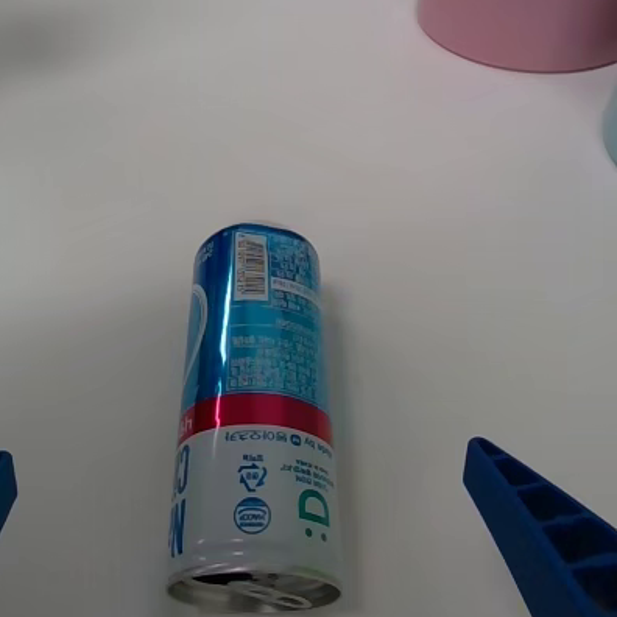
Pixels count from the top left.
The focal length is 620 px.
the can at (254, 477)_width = 4.9cm.
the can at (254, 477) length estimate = 13.5cm.
